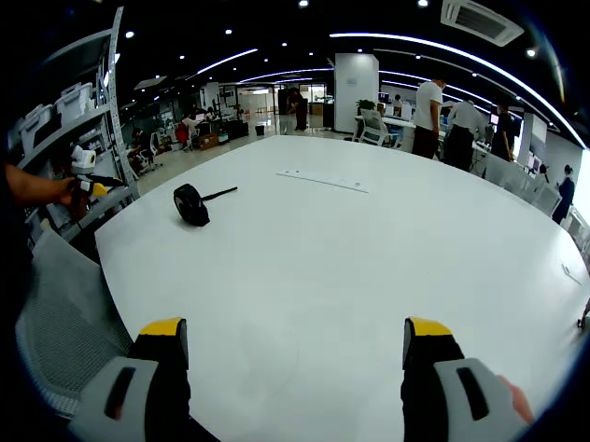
I'd like to know which is nearer the camera: the surface at column 208, row 118 or the tape measure located at column 189, row 203.
Answer:
The closer one is the tape measure located at column 189, row 203.
How far apart, point to point, are the surface at column 208, row 118 and the tape measure located at column 189, row 203?
Answer:
Just about 4.962 m.
Please identify which of the surface at column 348, row 185 and the surface at column 317, row 128 is nearest the camera.
Answer:
I'd say the surface at column 348, row 185.
Determine whether the surface at column 277, row 313 or the surface at column 436, row 217 is closer to the camera.
Answer:
That would be the surface at column 277, row 313.
Please estimate how far the surface at column 187, row 309 lies from the surface at column 436, row 217.
Answer:
I'd say 0.560 m.
